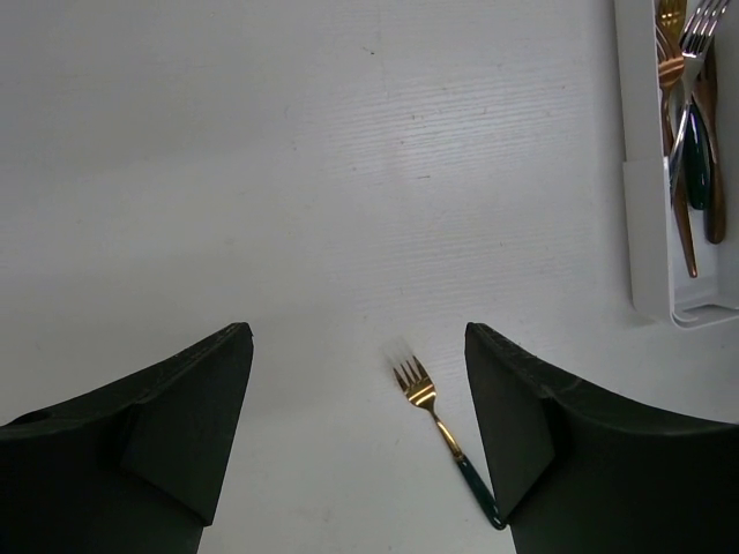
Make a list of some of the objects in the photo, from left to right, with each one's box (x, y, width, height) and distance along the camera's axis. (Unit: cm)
1. copper fork: [393, 355, 114, 175], 36.3 cm
2. white plastic tray: [614, 0, 125, 329], 34.1 cm
3. copper fork: [656, 18, 41, 260], 33.1 cm
4. silver fork: [669, 0, 62, 197], 33.5 cm
5. dark green handled utensil: [684, 104, 27, 106], 35.1 cm

